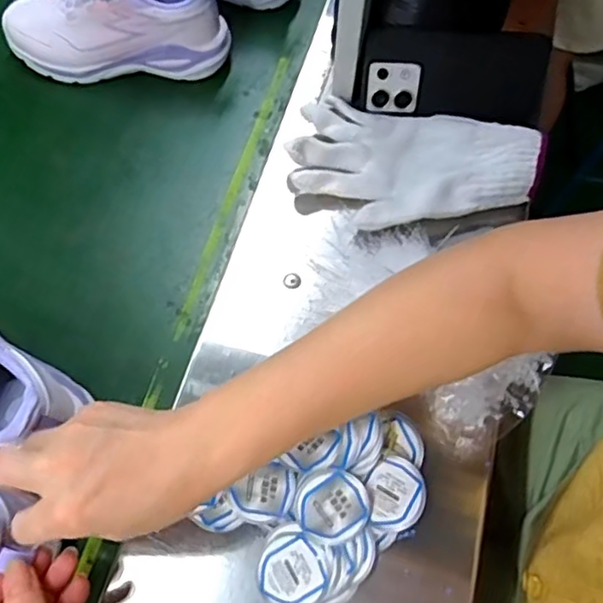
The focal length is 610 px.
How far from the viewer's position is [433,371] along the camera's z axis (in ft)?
1.188

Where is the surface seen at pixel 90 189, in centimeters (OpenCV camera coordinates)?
(-19.5, -10.4, 56.3)

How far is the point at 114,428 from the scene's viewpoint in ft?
1.117

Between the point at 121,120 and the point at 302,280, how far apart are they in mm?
265

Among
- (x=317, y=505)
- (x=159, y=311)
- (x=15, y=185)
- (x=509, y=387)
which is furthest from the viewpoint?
(x=15, y=185)

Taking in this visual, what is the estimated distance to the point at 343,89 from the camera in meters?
0.564

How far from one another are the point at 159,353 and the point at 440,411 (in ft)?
0.744

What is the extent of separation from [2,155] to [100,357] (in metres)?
0.244

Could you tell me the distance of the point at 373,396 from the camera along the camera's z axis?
0.362m

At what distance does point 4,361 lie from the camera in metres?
0.414

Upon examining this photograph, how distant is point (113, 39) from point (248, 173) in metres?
0.183

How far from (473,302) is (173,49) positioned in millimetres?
411

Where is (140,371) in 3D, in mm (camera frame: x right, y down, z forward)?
(-129, 57, 488)

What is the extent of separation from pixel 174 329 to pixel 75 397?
0.321 ft

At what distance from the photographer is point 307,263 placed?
50.4cm

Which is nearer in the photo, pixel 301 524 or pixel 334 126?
pixel 301 524

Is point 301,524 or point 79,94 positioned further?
point 79,94

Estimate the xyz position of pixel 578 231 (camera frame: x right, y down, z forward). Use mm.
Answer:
(153, -38, 335)

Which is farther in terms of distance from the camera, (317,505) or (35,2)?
(35,2)

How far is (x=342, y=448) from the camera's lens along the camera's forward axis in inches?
15.99

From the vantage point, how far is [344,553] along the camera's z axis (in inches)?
15.86

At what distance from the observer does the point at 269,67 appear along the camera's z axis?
2.079ft

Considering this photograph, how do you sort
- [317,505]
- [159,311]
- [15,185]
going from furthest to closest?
[15,185] → [159,311] → [317,505]
